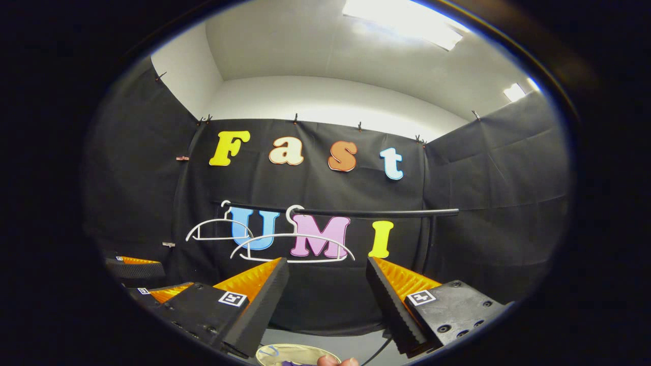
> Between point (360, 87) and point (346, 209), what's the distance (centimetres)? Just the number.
165.8
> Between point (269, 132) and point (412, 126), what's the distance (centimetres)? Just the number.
153.9
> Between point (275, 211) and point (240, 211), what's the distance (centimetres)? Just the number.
53.9
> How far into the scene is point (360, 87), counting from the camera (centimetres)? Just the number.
160.1
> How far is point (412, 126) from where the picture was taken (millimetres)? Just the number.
1583
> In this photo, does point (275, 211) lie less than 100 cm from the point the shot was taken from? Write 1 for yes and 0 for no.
1
